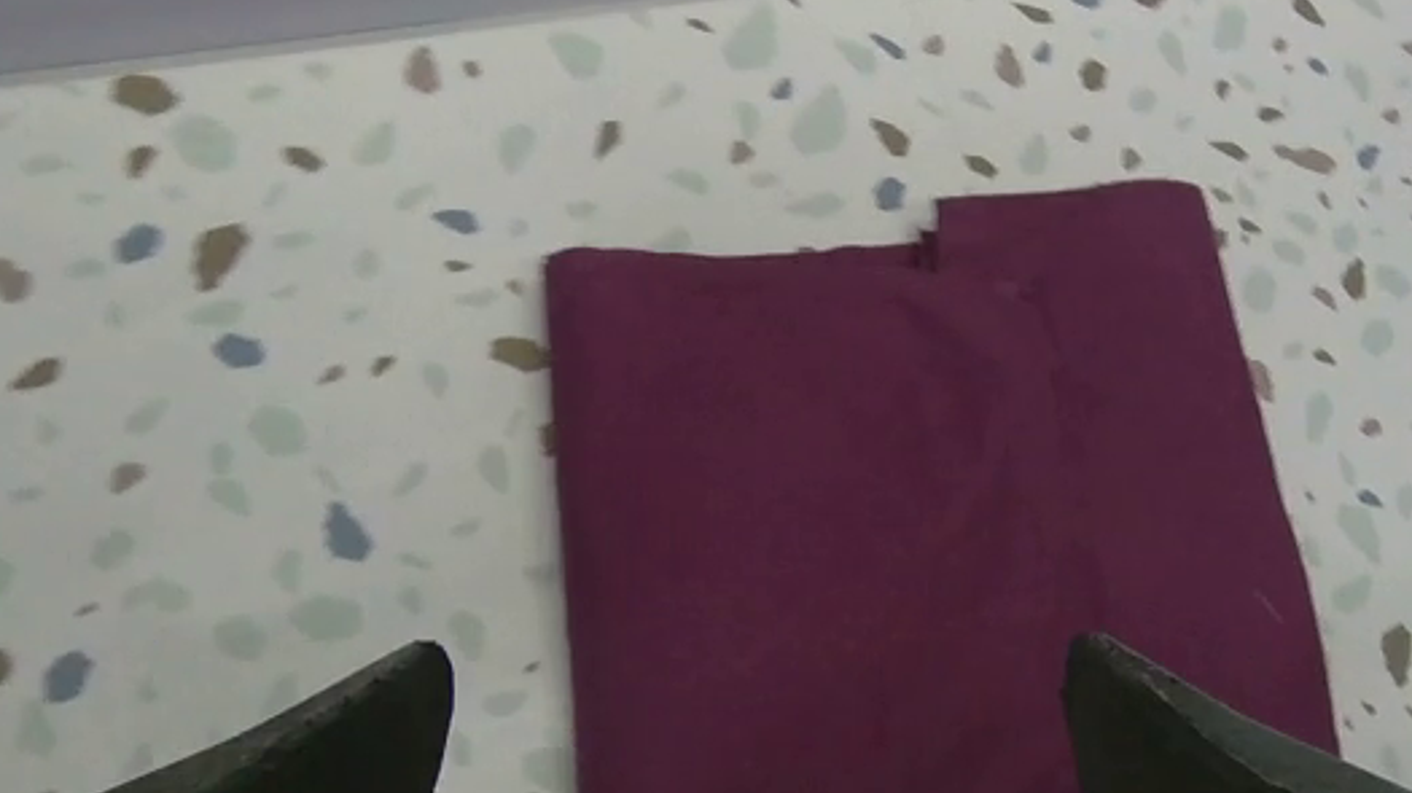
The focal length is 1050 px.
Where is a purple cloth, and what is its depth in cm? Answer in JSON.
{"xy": [867, 474], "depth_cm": 38.8}
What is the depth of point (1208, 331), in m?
0.433
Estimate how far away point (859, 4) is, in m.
0.444
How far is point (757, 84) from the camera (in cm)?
42.3
